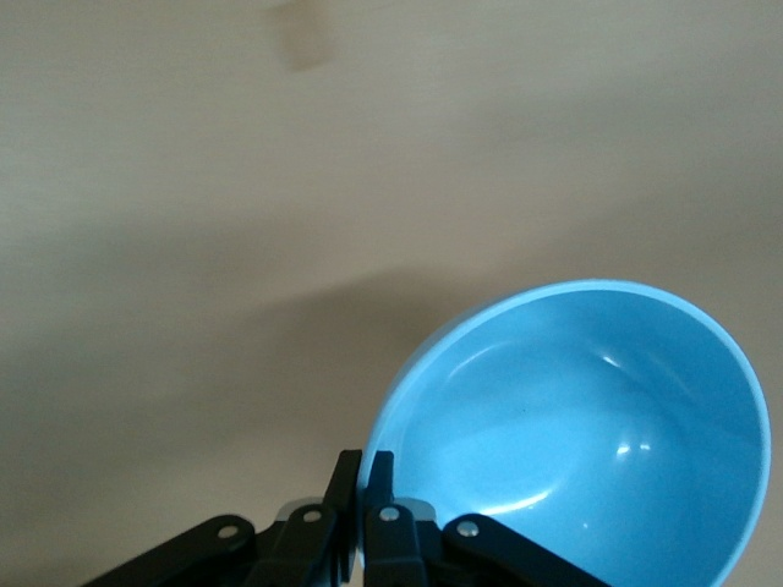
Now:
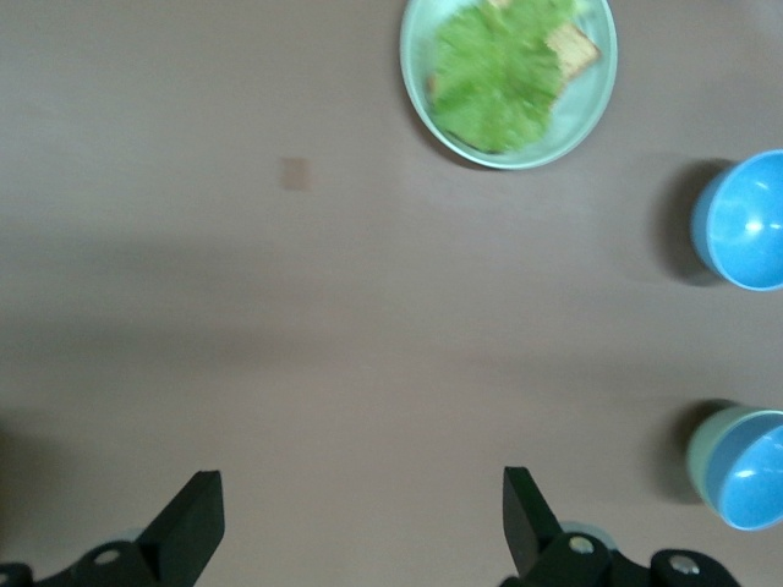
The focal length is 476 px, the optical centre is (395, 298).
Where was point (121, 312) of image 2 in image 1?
[112, 385]
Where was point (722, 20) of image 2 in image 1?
out of view
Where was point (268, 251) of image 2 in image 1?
[308, 196]
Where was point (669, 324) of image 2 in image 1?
out of view
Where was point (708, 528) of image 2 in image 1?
out of view
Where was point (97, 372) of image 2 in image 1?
[119, 485]
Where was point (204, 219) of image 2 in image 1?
[177, 179]
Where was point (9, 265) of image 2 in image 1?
out of view
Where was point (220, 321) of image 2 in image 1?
[274, 341]
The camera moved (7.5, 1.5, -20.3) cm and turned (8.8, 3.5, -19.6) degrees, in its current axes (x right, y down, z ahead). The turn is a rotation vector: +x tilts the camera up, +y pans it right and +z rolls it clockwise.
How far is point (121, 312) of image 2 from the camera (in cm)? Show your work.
In image 1: (112, 385)
Lens distortion: small
With the camera's turn undone = (112, 385) rotated by (-8.8, -3.5, 19.6) degrees = (37, 353)
Shift in x = 37 - 121 = -84 px
Pixels from centre = 37 - 395 = -358 px
Depth = (focal length * move right - pixels from centre * move ahead) / shift = (476 * 7.5 - (-358) * (-20.3)) / (-84) = (3570 - 7267.4) / (-84) = -3697.4 / (-84) = 44.0 cm
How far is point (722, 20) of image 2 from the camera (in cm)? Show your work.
In image 1: out of view, so can't triangulate
Estimated depth ≈ 46.3 cm
